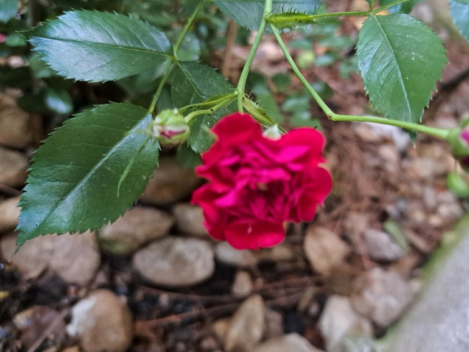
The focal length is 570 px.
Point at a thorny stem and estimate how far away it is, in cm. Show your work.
Pixel: (353, 117)
Edges: (271, 30), (444, 138)
Size in the image = √((444 − 271)² + (138 − 30)²) = 204 px
Real size ≈ 5.9 cm
Distance = focal length × real size ÷ size in the image = 570 × 5.9 ÷ 204 = 16.5 cm
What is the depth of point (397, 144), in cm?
41.1
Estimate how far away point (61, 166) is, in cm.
17.8
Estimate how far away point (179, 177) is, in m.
0.297
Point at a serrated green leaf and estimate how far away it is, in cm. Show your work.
Pixel: (99, 45)
Edges: (30, 42), (171, 49)
Size in the image = √((171 − 30)² + (49 − 42)²) = 141 px
Real size ≈ 4.5 cm
Distance = focal length × real size ÷ size in the image = 570 × 4.5 ÷ 141 = 18.2 cm
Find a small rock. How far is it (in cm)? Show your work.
Pixel: (175, 261)
Edges: (133, 262), (213, 260)
Size in the image = √((213 − 133)² + (262 − 260)²) = 80 px
Real size ≈ 4.1 cm
Distance = focal length × real size ÷ size in the image = 570 × 4.1 ÷ 80 = 29.2 cm
